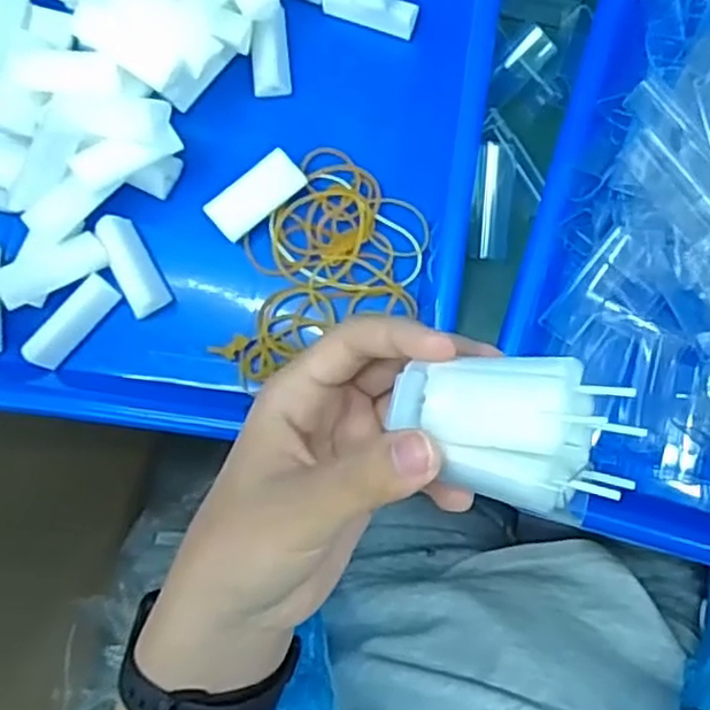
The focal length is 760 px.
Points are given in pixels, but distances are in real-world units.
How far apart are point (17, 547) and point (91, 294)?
1.460 ft

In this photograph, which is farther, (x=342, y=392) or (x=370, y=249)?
(x=370, y=249)

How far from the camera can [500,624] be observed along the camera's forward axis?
41.5 cm

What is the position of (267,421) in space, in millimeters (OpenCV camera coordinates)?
(-28, 22, 272)

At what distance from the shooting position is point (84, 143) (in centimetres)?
35.1

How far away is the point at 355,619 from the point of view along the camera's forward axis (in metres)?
0.462

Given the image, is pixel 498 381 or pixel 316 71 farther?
pixel 316 71

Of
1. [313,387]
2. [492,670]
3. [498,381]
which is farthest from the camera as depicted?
[492,670]

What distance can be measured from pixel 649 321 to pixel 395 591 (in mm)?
238

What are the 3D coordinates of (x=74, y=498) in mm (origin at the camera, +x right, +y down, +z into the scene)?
(-255, 131, 778)

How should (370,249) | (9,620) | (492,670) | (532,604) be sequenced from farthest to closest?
(9,620), (532,604), (492,670), (370,249)

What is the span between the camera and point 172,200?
14.86 inches

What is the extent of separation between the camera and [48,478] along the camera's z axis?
748mm

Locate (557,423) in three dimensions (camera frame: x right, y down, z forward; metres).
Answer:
(0.058, 0.019, 0.211)

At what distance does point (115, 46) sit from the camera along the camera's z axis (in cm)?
34.8

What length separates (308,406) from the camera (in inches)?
10.75

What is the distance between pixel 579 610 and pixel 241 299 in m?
0.265

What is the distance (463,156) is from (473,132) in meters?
0.012

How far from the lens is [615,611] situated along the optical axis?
1.433 ft

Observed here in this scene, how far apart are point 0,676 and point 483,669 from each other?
508 millimetres

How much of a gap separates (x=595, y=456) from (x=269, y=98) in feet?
0.762

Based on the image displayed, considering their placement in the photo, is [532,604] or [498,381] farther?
[532,604]

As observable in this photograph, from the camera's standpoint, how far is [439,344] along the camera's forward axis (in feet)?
0.769
